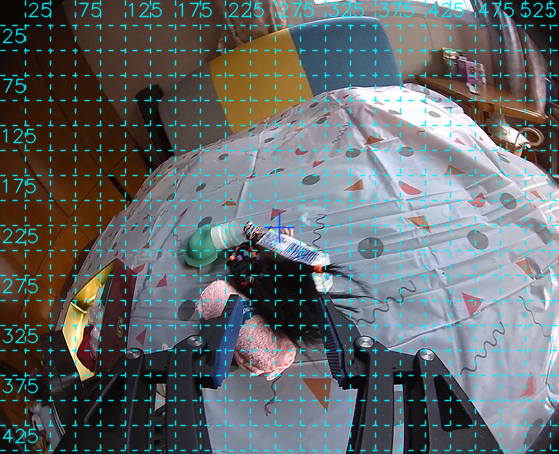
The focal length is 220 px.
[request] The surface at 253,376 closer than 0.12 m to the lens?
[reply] No
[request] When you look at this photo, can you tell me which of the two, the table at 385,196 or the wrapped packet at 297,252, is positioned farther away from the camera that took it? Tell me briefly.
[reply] The farther one is the table.
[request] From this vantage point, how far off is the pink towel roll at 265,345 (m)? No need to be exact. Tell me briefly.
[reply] That's 0.16 m.
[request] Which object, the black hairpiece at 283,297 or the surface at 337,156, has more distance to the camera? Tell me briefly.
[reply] The surface at 337,156 is farther.
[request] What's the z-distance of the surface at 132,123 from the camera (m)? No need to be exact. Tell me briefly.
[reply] Roughly 1.09 m.
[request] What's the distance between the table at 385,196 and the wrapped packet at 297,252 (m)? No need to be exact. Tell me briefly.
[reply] approx 0.16 m
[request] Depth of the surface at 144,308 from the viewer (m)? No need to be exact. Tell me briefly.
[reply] It's roughly 0.28 m from the lens.
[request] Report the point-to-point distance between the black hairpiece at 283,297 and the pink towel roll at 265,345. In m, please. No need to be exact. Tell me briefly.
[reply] That's roughly 0.04 m.
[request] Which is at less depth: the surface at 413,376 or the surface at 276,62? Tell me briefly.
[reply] Closer: the surface at 413,376
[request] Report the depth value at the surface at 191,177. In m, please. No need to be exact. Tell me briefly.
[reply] It's roughly 0.55 m from the lens.
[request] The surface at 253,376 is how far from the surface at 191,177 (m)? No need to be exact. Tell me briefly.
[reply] I'd say 0.54 m.
